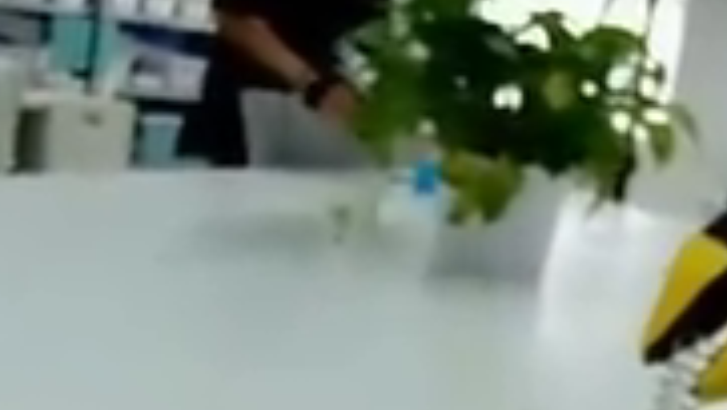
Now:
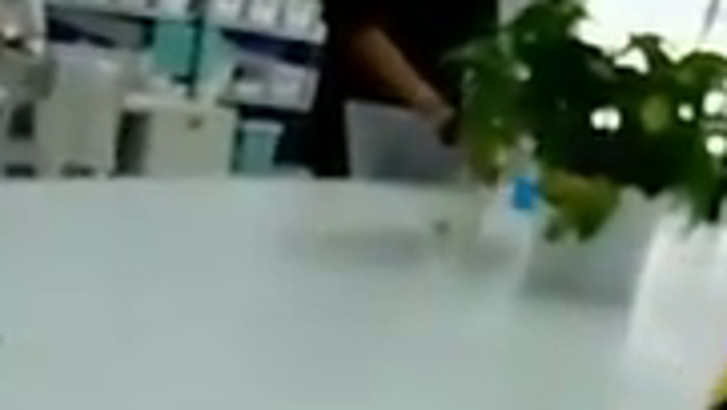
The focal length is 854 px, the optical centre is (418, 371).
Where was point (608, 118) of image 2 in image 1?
[510, 96]
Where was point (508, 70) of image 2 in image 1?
[405, 51]
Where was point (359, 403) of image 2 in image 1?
[260, 403]
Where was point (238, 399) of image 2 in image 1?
[135, 405]
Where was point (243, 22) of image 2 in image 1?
[140, 14]
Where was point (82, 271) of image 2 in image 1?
out of view
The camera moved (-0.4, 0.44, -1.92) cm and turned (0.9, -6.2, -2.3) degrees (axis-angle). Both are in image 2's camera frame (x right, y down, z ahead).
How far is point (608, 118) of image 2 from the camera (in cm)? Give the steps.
Same point in image 1: (510, 96)
Lens distortion: too large to triangulate
Depth ≈ 88.5 cm
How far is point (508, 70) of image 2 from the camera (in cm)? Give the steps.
Same point in image 1: (405, 51)
Lens distortion: too large to triangulate
Depth ≈ 92.0 cm
